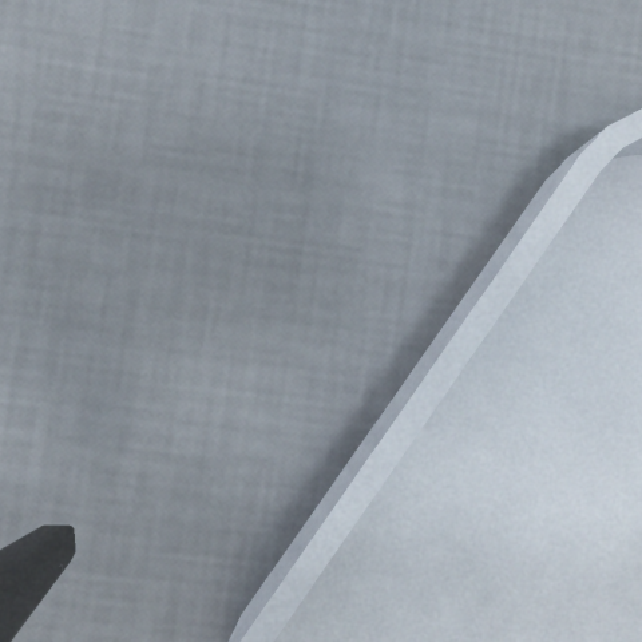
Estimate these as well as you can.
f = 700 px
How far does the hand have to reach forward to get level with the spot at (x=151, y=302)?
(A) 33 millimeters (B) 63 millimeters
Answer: A
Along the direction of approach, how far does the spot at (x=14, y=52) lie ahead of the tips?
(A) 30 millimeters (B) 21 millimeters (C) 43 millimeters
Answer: C
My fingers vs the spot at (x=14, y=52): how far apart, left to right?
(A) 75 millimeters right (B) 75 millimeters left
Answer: B
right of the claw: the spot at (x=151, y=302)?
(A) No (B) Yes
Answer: A
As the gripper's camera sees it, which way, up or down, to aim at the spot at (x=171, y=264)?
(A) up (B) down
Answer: A
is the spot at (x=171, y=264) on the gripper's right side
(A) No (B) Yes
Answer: A
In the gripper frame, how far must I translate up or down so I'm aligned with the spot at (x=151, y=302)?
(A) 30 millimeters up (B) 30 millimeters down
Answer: A
